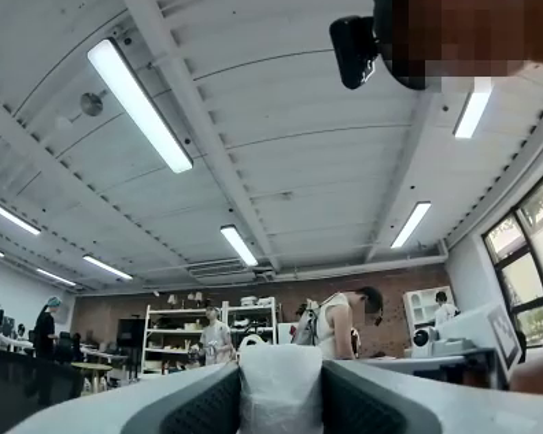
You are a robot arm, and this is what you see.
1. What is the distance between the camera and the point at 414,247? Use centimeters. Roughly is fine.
approx. 414 centimeters
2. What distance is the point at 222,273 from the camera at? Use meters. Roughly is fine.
approx. 4.34 meters
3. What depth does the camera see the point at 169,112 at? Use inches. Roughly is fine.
approx. 70 inches
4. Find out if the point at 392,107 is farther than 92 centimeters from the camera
yes
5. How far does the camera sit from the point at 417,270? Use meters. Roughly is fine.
approx. 4.04 meters
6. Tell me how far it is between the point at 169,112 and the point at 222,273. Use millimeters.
approx. 3367 millimeters
